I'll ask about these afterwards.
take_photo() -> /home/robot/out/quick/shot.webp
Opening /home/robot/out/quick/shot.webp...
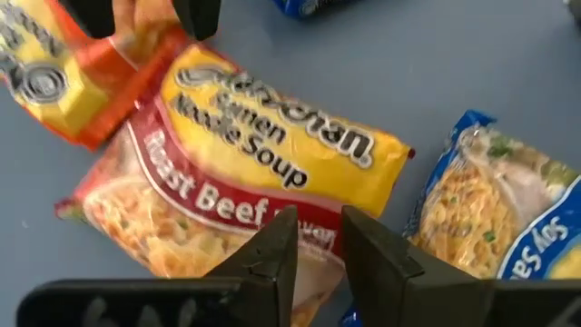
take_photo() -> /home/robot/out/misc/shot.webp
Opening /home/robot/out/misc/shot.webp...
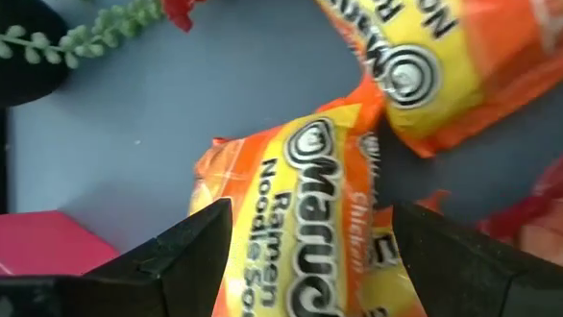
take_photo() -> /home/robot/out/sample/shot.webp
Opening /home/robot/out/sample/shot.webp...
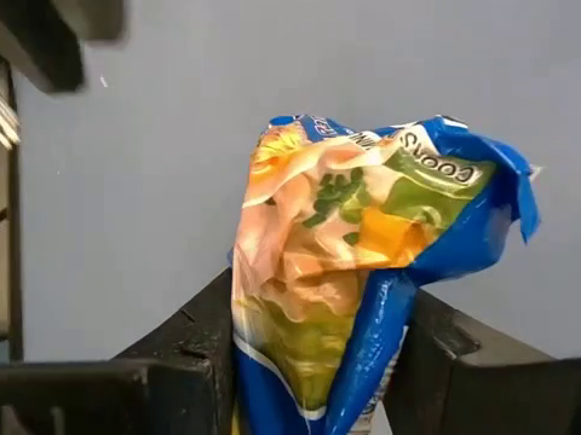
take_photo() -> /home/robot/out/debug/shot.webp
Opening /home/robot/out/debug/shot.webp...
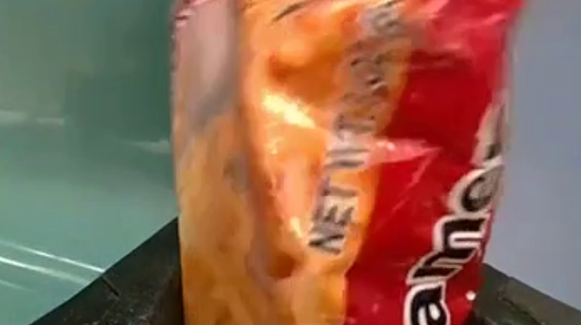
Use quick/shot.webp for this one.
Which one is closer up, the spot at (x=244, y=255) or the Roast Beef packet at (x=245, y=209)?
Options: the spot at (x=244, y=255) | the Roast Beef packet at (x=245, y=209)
the spot at (x=244, y=255)
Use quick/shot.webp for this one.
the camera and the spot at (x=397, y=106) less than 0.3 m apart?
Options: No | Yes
Yes
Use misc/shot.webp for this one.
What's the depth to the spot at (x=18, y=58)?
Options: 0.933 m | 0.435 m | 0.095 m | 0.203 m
0.203 m
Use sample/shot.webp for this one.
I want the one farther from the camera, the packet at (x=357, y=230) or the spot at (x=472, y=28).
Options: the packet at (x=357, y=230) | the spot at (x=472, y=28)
the spot at (x=472, y=28)
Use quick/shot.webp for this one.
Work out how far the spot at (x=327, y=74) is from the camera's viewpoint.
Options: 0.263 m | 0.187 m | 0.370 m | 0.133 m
0.187 m
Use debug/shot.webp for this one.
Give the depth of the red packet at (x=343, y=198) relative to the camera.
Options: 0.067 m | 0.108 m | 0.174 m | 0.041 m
0.067 m
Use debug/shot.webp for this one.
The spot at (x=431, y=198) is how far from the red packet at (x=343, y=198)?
0.011 m
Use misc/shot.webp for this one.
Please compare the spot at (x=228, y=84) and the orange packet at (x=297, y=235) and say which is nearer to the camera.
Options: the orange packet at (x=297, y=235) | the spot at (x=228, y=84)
the orange packet at (x=297, y=235)
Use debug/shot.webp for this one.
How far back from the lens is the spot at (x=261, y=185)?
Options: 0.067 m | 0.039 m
0.067 m
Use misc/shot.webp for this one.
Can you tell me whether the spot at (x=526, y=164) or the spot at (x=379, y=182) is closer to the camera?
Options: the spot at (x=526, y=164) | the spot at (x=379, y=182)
the spot at (x=526, y=164)
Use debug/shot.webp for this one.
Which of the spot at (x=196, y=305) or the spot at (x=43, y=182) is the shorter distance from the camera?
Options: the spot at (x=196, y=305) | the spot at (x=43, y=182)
the spot at (x=196, y=305)
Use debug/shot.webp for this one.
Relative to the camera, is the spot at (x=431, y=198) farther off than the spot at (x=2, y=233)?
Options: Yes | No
No
